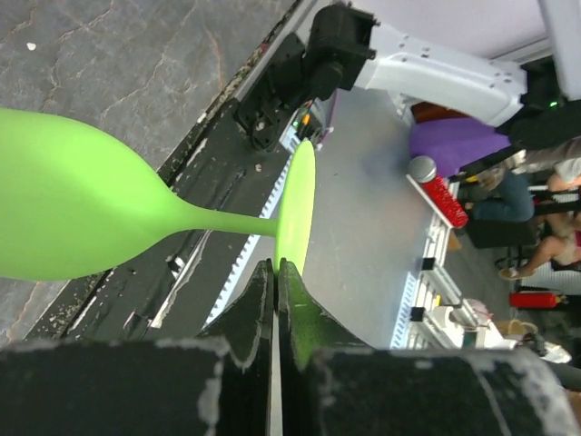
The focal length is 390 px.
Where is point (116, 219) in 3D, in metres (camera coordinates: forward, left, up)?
(0.158, 0.071, -0.001)

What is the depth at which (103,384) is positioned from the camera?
0.03m

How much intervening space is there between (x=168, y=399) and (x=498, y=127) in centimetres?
54.9

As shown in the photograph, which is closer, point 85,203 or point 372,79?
point 85,203

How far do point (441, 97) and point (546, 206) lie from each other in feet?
11.34

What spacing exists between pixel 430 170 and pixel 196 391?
0.80 m

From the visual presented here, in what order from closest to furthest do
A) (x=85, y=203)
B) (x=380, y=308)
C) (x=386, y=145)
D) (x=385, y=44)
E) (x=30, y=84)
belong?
1. (x=85, y=203)
2. (x=30, y=84)
3. (x=385, y=44)
4. (x=380, y=308)
5. (x=386, y=145)

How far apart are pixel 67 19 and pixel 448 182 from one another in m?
0.81

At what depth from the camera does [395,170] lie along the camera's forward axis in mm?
767

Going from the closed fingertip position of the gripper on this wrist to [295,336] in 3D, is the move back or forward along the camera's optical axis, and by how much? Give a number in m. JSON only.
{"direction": "back", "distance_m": 0.070}

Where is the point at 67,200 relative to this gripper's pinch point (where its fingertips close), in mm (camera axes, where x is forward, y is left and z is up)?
(2, 82, 26)

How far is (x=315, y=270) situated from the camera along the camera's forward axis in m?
0.56

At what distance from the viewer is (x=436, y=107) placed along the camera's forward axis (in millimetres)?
820

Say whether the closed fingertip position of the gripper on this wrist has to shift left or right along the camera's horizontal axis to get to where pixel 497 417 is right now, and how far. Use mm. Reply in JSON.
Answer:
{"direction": "right", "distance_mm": 21}

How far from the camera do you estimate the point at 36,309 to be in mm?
309

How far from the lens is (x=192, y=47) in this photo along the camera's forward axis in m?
0.46

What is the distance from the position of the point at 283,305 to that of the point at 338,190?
531 millimetres

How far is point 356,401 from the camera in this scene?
0.03 meters

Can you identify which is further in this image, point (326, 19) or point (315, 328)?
point (326, 19)

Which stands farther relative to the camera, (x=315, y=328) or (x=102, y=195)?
(x=102, y=195)

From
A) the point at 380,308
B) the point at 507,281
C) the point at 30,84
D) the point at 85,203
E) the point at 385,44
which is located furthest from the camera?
the point at 507,281

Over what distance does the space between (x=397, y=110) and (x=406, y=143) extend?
6.9 centimetres

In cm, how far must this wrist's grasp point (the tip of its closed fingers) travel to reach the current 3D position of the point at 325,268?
43.2

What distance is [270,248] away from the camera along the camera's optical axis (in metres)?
0.51

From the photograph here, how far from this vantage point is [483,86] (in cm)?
44.8

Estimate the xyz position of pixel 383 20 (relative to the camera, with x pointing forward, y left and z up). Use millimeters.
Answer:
(735, -174, 369)

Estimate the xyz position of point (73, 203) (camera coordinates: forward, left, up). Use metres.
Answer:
(0.152, 0.085, 0.006)
